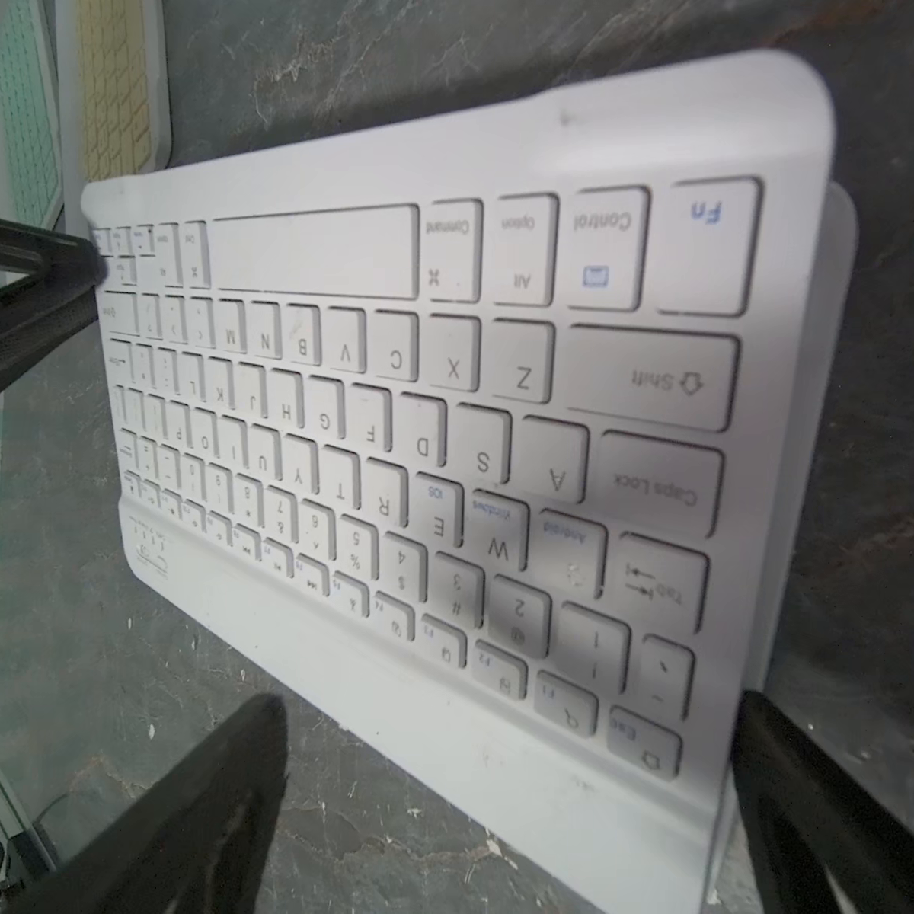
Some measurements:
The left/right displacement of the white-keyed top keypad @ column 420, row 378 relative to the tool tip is 2 centimeters to the left.
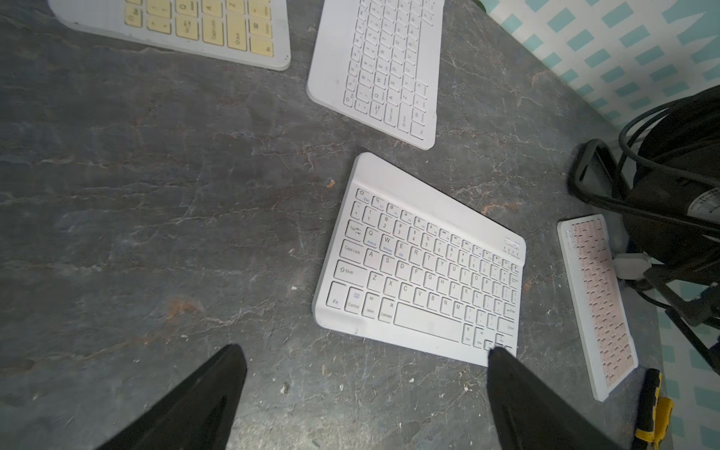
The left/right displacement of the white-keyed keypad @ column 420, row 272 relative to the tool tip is 6 centimeters to the right.
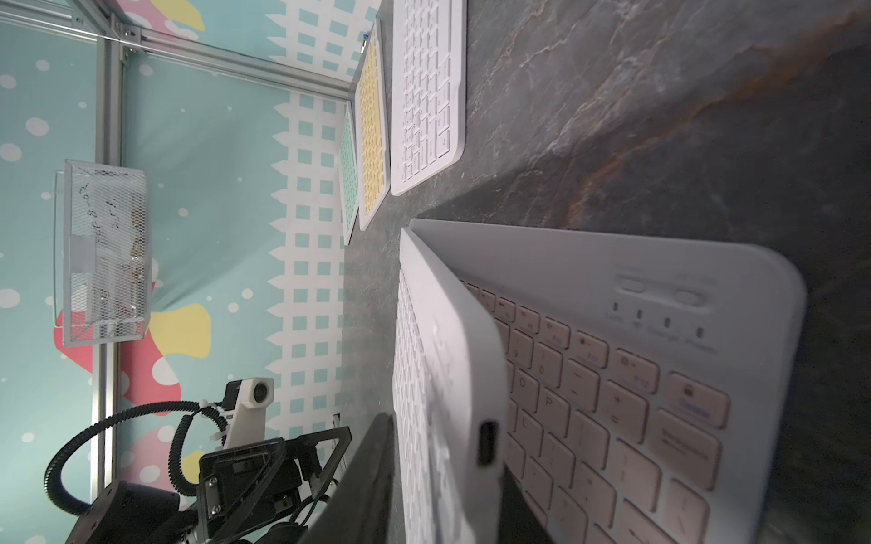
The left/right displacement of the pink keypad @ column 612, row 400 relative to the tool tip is 7 centimeters to the right.
